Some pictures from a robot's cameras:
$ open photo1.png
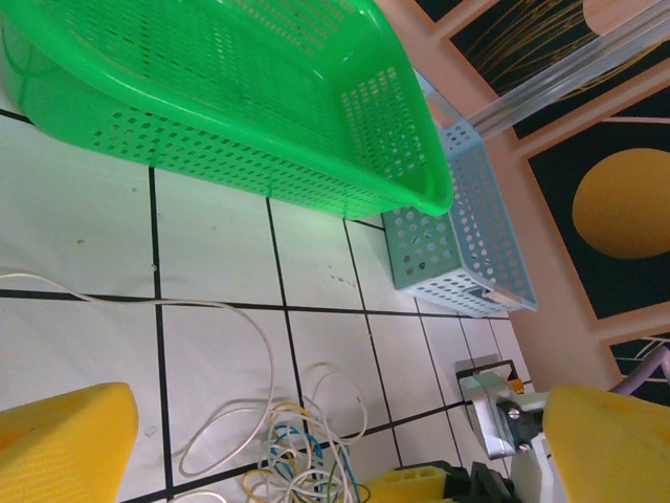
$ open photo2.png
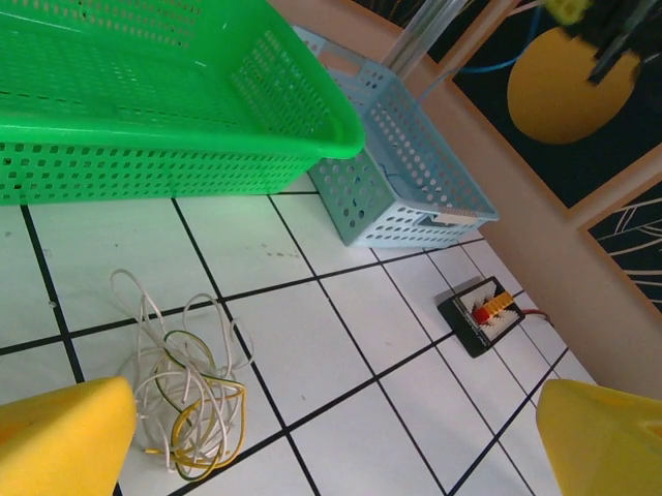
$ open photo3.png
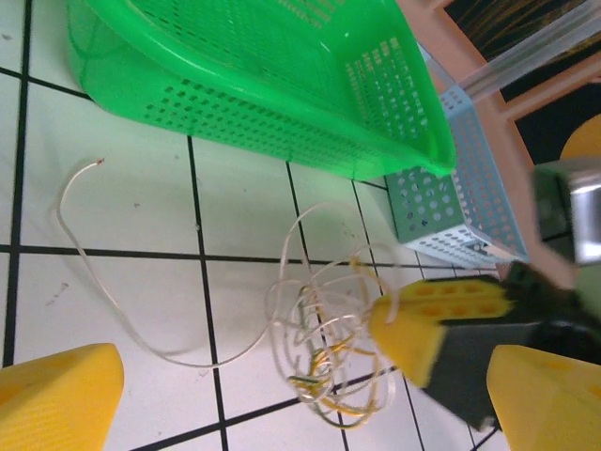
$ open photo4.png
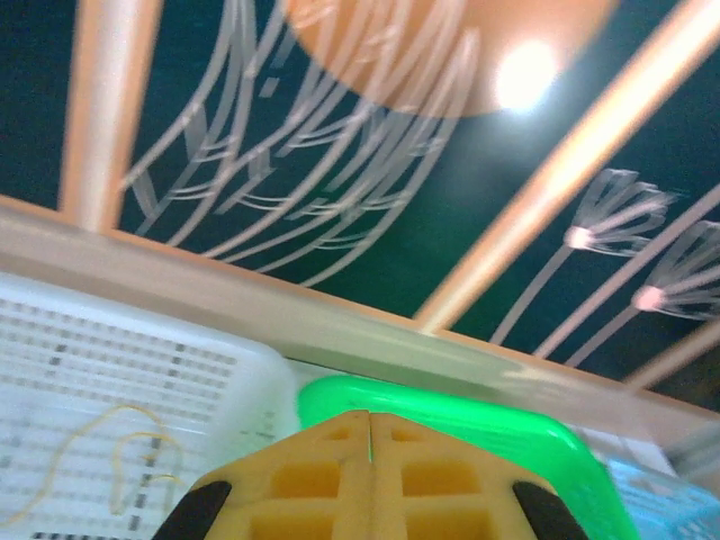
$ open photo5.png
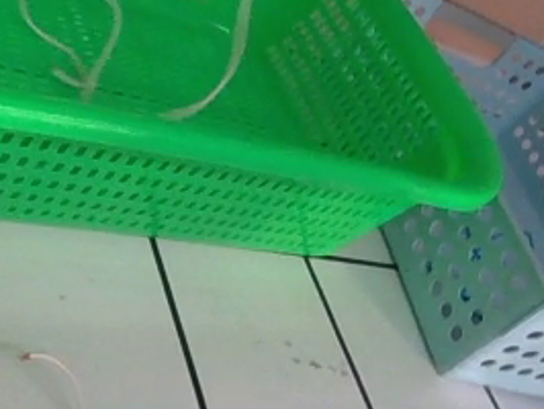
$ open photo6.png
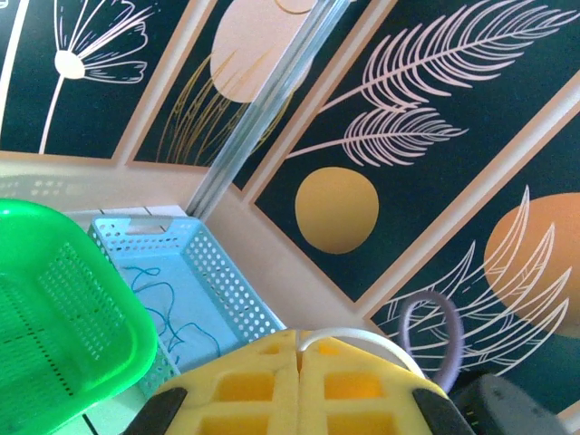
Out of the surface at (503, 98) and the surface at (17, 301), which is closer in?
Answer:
the surface at (17, 301)
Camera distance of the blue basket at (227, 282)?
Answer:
622 millimeters
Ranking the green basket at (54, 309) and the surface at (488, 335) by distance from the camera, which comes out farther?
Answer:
the surface at (488, 335)
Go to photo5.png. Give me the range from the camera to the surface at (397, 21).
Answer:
491 millimeters
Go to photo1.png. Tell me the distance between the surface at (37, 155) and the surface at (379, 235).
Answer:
323 millimeters
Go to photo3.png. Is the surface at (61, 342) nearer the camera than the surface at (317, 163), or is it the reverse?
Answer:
the surface at (61, 342)
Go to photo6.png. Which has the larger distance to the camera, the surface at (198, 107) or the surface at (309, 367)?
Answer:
the surface at (198, 107)
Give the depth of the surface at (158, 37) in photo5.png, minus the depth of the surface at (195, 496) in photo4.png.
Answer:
442 millimeters
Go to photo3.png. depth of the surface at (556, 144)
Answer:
677 millimeters
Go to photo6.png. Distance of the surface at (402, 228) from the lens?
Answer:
670 millimeters
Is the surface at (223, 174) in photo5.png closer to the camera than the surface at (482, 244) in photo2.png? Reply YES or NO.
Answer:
YES
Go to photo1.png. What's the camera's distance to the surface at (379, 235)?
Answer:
463 millimeters
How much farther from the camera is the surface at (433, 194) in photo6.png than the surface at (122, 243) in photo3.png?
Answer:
431 millimeters
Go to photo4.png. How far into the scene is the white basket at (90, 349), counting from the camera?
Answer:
349 millimeters
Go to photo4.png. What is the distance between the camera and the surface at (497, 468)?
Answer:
68 millimeters
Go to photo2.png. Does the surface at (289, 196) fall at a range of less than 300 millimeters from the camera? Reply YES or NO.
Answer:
NO
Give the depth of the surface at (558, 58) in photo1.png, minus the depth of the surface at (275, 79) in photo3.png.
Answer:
336 millimeters
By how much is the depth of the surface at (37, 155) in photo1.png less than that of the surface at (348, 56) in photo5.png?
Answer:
284 millimeters
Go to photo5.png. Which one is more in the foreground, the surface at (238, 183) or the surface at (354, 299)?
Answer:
the surface at (238, 183)
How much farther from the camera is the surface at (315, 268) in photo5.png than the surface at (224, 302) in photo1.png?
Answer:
176 millimeters
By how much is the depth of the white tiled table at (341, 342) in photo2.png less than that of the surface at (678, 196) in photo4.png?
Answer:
67 millimeters
